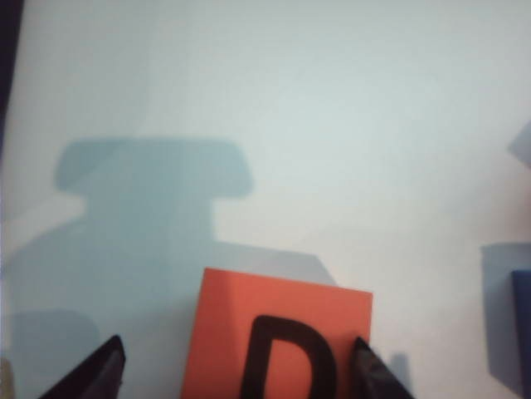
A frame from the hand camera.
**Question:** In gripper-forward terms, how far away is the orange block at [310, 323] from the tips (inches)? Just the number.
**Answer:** 0.5

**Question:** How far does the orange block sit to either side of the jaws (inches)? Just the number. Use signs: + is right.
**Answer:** +0.8

